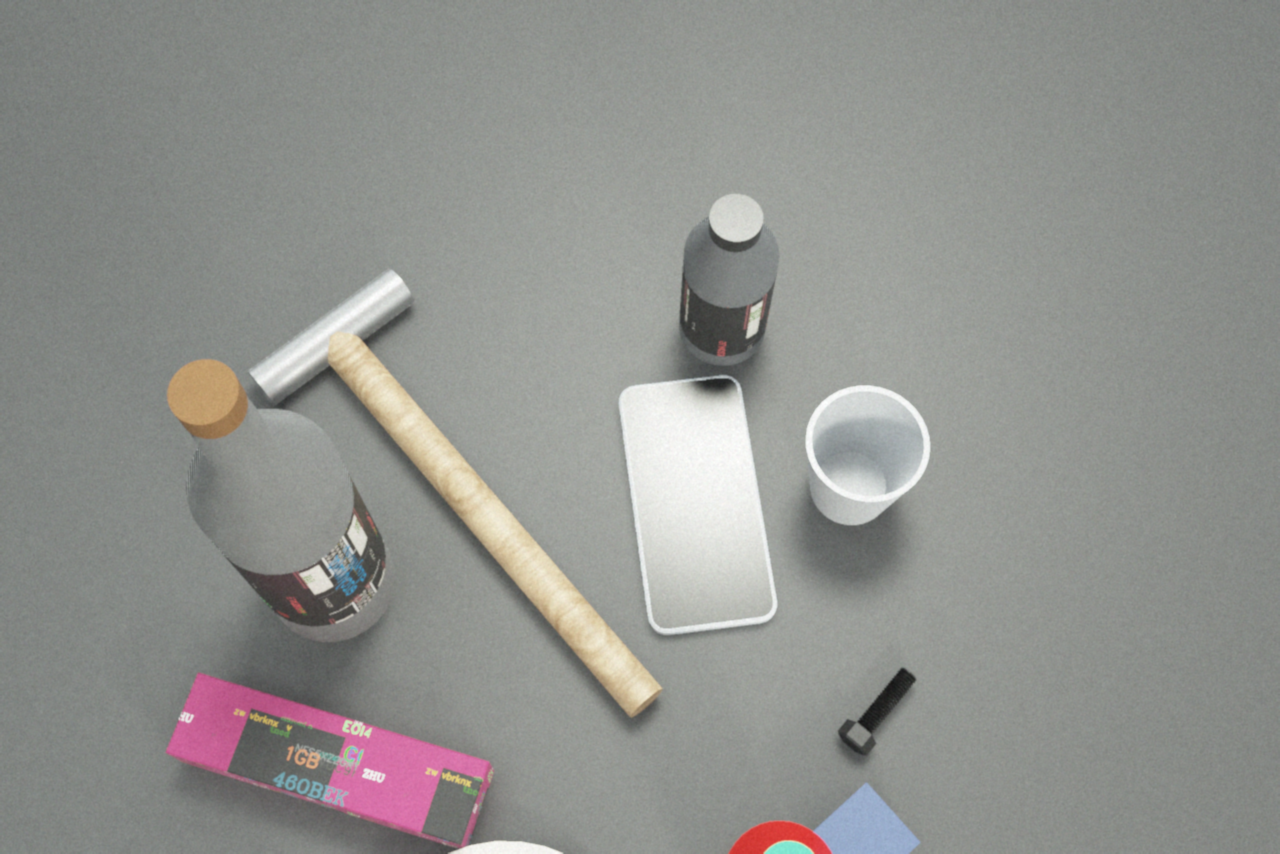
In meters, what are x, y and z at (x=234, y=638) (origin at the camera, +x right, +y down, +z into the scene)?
(-0.242, 0.126, 0.917)

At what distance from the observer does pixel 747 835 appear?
2.554 ft

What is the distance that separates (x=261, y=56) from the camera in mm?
1063

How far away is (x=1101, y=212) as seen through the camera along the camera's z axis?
3.356ft

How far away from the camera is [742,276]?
87.9cm

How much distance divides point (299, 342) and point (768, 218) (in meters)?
0.32

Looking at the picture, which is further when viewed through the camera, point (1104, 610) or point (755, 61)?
point (755, 61)

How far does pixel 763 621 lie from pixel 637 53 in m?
0.41

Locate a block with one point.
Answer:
[866,827]

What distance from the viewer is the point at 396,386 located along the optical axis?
3.124 feet

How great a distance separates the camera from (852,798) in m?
0.84

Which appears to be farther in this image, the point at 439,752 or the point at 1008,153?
the point at 1008,153

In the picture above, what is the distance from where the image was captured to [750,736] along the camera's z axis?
898 mm

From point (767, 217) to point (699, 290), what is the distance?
14.6cm

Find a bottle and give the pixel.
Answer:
(281, 507)

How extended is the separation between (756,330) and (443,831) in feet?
1.15

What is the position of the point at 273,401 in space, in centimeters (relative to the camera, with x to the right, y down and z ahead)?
(-22.8, -1.6, 95.5)

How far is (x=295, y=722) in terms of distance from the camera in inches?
34.00
